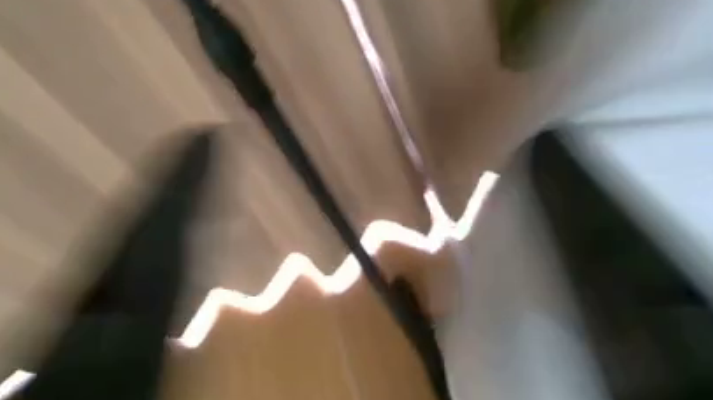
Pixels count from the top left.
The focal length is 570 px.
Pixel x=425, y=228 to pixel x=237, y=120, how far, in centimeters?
approximately 48.4 centimeters

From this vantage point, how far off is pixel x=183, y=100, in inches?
approximately 29.0 inches

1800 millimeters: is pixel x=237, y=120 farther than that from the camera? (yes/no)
no

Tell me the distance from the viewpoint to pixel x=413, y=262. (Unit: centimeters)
approximately 113.5 centimeters

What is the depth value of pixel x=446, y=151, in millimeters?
approximately 970 millimeters

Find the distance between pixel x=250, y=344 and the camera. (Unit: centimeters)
approximately 117.6 centimeters

